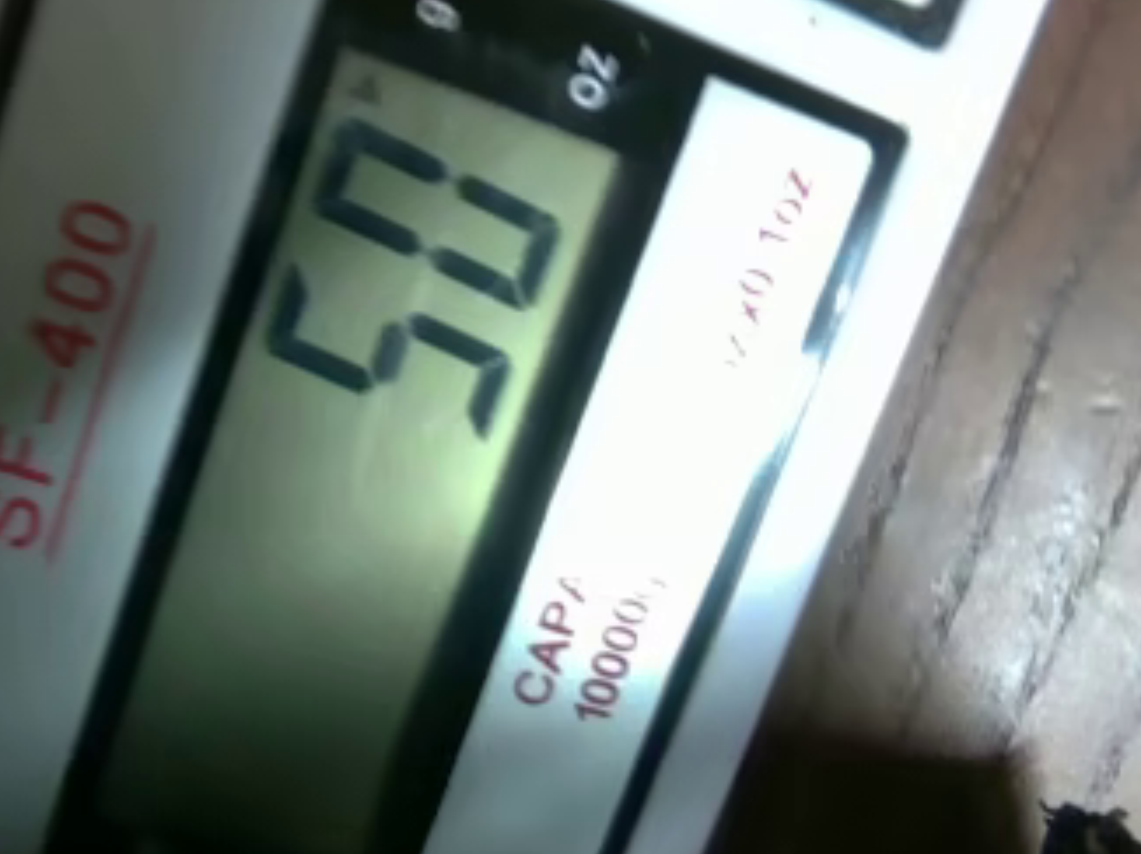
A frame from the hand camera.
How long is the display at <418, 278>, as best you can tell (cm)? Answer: 5.4 cm
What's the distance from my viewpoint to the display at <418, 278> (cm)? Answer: 7.6 cm
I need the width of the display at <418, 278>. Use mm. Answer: 19 mm
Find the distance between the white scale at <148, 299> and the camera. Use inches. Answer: 2.9 in
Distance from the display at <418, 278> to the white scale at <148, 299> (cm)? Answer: 1.7 cm
